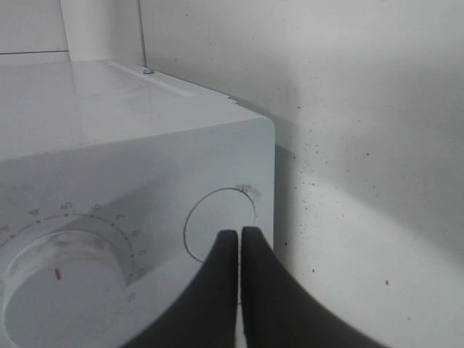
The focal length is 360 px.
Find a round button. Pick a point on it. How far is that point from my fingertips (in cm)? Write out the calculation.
Where the fingertips would meet: pixel (233, 255), depth ≈ 12.0 cm
Round button: pixel (226, 208), depth ≈ 15.1 cm
Ahead = object depth − fingertip depth = 15.1 − 12.0 = 3.1 cm
Right of the fingertips ≈ -0.3 cm
Down from the fingertips ≈ -1.1 cm
Distance = √(ahead² + right² + down²) = √(3.1² + (-0.3)² + (-1.1)²) = 3.3 cm
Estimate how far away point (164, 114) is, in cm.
16.3
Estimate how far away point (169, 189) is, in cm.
13.6
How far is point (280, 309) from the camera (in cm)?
7.3
